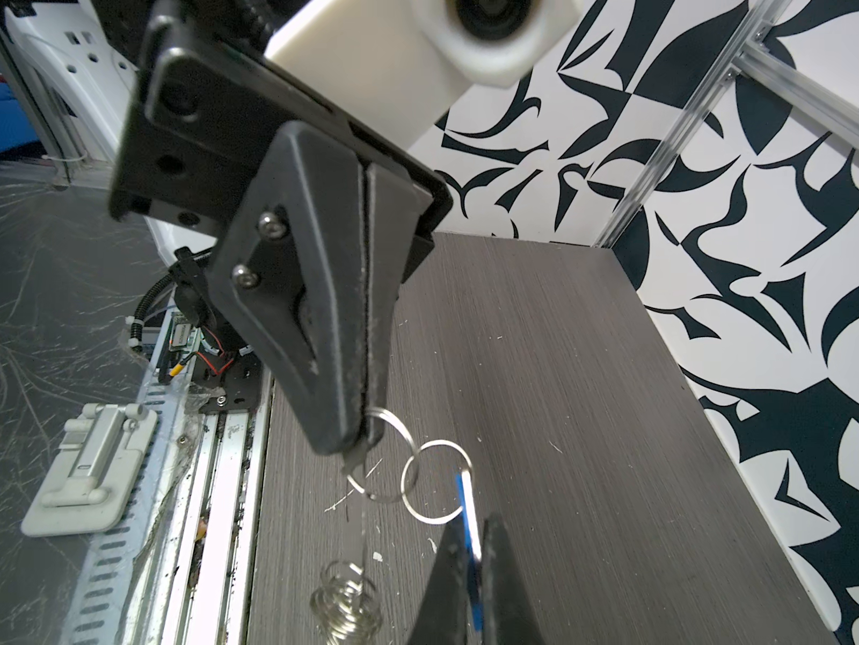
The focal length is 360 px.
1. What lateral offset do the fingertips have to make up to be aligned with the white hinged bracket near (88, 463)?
It's 35.2 cm to the left.
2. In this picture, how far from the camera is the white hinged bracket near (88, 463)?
That's 33.2 cm.
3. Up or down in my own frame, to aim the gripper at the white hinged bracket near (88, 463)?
Go down.
